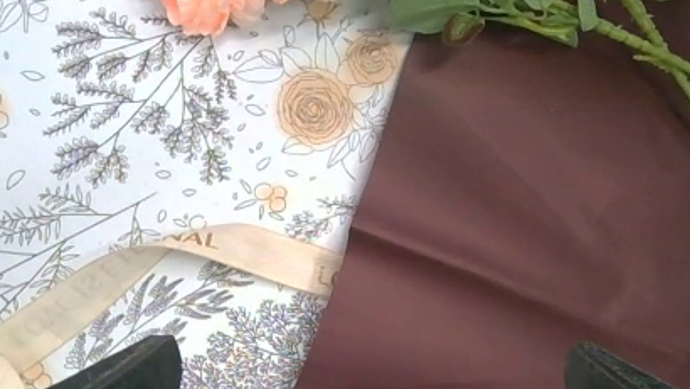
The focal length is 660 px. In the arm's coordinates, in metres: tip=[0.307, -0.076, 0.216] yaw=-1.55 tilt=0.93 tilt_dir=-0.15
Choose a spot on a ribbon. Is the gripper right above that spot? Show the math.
Ribbon: pixel (69, 305)
Spot straight below the gripper: (290, 320)
Gap right in the image ~ -0.108 m
Gap up in the image ~ 0.007 m
Image right, in the arm's axes = (cos(yaw), sin(yaw)) = (cos(-1.55), sin(-1.55)) = (0.021, -1.000)
Image up, in the arm's axes = (-sin(yaw), cos(yaw)) = (1.000, 0.021)
Move = gap right * image right + gap up * image up = -0.108 * (0.021, -1.000) + 0.007 * (1.000, 0.021) = (0.005, 0.108) m
Target = tip + move = (0.307, -0.076) + (0.005, 0.108) = (0.312, 0.032) m
Distance to move = sqrt(0.005**2 + 0.108**2) = 0.108 m
Lined up (within 0.02 m)? 0.108 >= 0.02, so no
